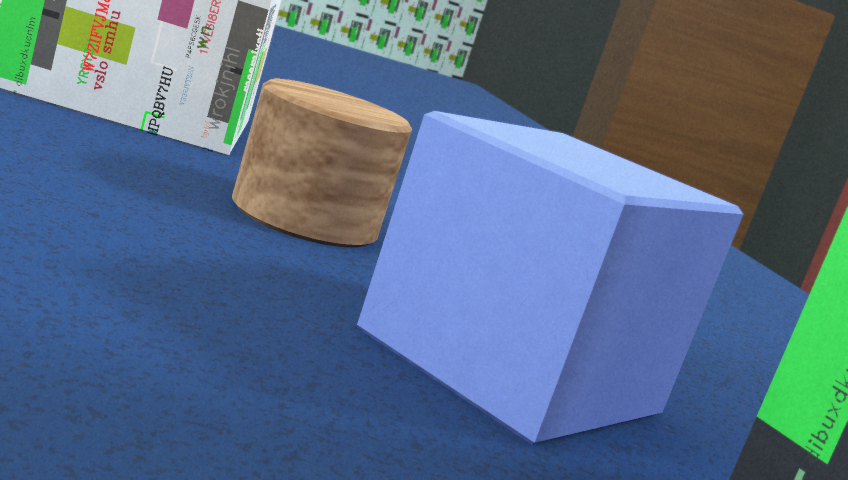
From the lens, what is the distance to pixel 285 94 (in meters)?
0.268

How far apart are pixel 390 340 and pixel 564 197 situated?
0.168ft

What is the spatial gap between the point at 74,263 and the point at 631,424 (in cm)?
12.0

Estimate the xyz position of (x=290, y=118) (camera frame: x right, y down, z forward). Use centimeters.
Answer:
(-3.5, -3.1, 26.6)

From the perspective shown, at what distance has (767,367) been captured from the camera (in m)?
0.297

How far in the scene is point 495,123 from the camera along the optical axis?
8.69 inches

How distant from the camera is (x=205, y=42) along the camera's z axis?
1.067ft

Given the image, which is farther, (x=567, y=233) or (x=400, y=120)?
(x=400, y=120)

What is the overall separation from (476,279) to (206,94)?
0.162m

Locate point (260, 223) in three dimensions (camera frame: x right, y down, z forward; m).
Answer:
(-0.044, -0.004, 0.275)

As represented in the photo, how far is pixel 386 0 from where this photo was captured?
4.455 metres

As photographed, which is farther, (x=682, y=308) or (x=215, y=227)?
(x=215, y=227)

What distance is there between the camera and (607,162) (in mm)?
217

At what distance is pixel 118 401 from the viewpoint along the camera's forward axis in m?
0.158

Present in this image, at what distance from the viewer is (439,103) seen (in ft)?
2.173

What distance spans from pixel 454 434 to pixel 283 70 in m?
0.423

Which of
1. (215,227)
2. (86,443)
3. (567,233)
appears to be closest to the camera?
(86,443)
